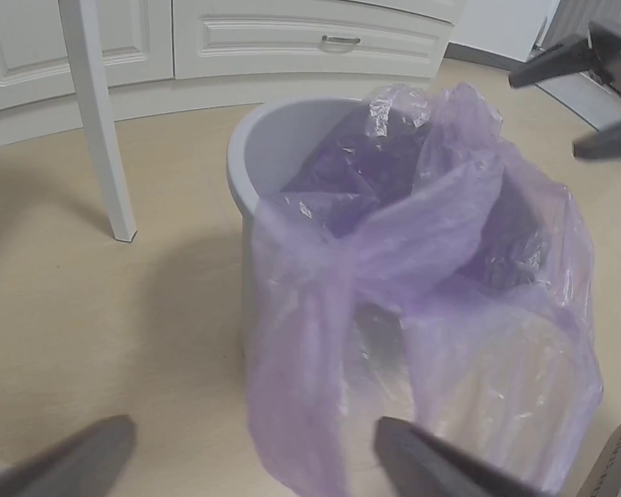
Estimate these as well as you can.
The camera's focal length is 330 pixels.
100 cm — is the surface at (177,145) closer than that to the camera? Yes.
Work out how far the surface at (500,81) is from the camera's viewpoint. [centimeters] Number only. 166.5
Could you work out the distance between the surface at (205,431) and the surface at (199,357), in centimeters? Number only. 8.2
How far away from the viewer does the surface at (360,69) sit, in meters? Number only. 0.827
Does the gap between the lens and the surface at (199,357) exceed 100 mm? Yes.
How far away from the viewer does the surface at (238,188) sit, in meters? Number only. 0.169
